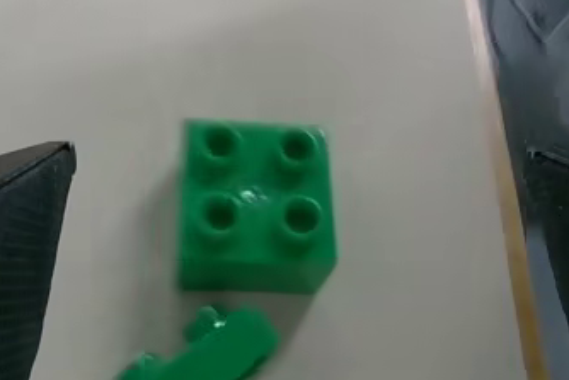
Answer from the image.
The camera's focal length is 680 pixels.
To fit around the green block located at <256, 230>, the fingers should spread 3.0 centimetres.
